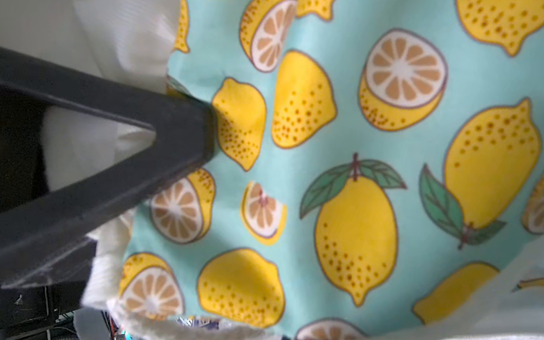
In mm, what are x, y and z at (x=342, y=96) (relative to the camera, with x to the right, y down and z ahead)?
(15, -15, 70)

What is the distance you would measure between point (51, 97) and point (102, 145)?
0.02 metres

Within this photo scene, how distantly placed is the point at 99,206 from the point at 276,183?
4.7 centimetres

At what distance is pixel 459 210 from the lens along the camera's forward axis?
0.07m

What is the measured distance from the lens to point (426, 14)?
0.209 ft

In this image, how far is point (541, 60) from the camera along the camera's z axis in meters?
0.06

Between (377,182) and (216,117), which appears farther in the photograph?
(216,117)

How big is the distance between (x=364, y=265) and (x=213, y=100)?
5.6cm

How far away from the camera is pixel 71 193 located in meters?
0.09

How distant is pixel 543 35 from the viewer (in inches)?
2.39

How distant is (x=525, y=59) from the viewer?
0.202ft

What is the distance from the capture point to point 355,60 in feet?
0.22

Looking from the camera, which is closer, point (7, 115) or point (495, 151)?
point (495, 151)

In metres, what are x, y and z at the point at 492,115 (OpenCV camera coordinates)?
(0.045, -0.010, 0.064)

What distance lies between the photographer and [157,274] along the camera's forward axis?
9.4 centimetres

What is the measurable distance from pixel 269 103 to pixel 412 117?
0.117 ft

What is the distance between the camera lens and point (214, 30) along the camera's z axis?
0.09 metres

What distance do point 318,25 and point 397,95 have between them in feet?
0.07

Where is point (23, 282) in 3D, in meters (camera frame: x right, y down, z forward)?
(-0.073, 0.031, 0.106)

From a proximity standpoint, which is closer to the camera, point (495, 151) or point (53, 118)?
point (495, 151)

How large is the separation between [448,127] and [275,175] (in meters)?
0.04
